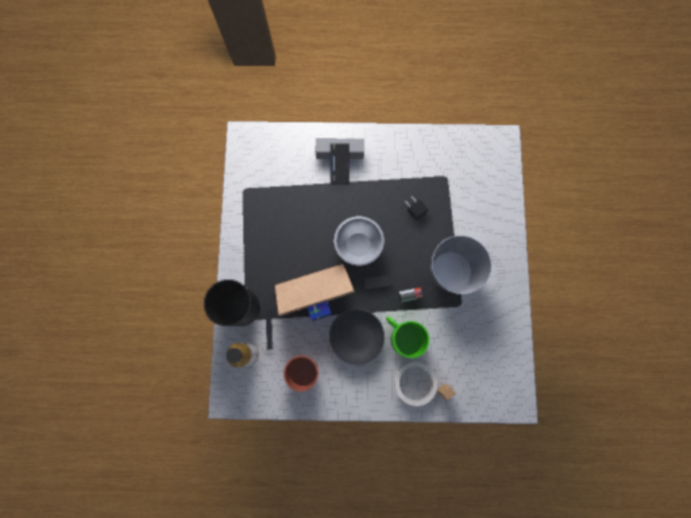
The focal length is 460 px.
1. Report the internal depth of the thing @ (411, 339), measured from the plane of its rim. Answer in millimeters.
67
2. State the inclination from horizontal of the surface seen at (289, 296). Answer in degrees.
49
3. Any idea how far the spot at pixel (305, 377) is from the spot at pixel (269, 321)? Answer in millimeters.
152
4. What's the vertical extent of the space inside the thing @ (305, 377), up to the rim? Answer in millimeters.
55
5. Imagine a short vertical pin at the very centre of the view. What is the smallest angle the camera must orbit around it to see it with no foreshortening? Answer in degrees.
79
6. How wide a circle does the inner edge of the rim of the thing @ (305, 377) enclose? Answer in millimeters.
69
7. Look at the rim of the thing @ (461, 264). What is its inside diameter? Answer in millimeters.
127
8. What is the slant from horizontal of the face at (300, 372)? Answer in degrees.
0
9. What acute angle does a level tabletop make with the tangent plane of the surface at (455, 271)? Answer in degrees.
0
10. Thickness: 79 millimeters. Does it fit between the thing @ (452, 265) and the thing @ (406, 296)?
no
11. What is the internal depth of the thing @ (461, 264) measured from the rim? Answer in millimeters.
98
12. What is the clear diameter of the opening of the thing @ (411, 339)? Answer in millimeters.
73
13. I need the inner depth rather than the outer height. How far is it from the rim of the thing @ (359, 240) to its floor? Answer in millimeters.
48
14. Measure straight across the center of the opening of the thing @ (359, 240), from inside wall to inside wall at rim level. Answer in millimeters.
105
